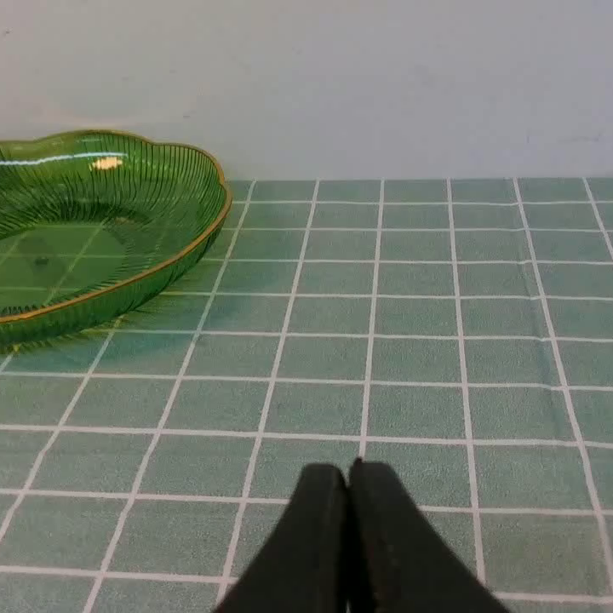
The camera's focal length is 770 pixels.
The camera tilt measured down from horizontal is 34 deg.
